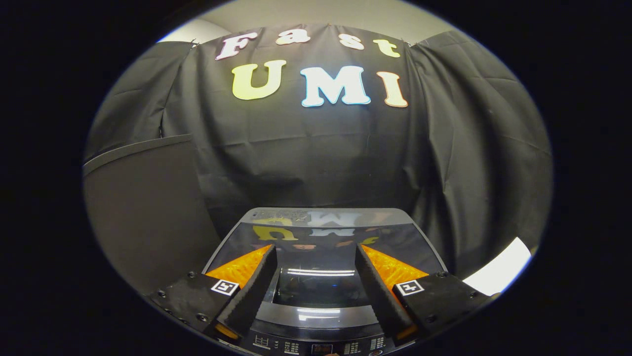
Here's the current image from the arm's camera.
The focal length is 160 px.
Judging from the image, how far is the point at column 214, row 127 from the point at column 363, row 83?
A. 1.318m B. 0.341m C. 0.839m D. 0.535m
C
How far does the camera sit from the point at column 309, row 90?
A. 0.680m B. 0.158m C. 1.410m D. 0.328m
A
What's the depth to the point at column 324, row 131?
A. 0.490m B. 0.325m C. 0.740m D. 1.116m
C
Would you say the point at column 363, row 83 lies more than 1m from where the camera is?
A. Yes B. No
B
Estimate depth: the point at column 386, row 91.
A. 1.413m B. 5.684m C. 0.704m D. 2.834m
C
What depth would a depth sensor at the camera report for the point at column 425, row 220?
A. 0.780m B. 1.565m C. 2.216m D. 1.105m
A
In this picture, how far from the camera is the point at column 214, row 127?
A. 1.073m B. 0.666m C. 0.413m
B
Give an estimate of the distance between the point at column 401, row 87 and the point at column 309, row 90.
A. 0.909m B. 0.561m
B
